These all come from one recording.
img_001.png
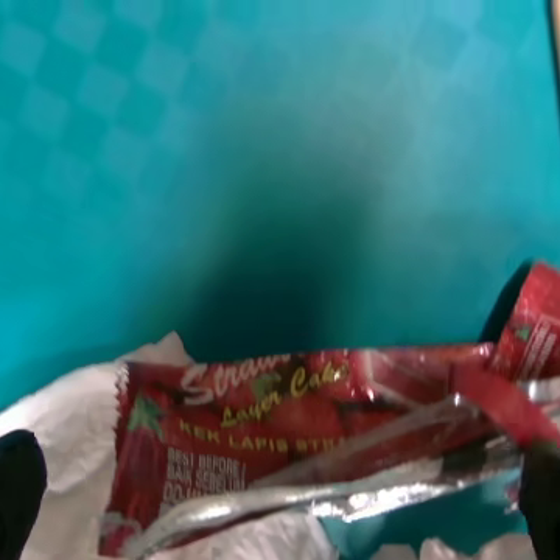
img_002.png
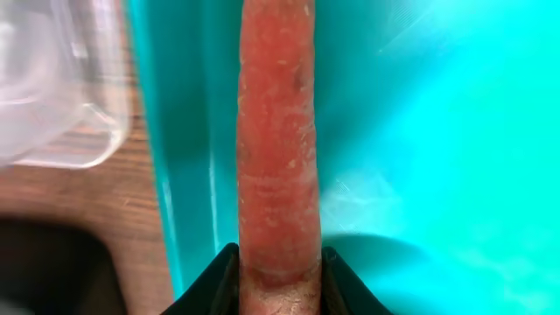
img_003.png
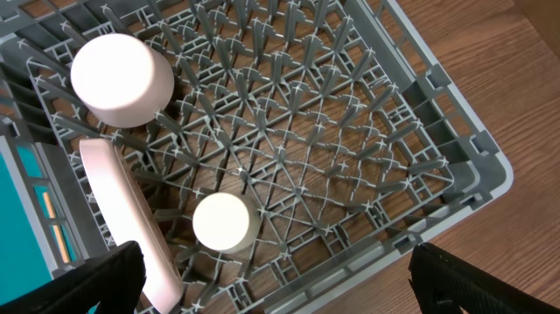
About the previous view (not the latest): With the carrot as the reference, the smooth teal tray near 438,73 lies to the right in the picture.
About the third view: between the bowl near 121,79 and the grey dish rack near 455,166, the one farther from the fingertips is the grey dish rack.
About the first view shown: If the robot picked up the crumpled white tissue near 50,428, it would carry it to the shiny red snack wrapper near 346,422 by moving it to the right in the frame.
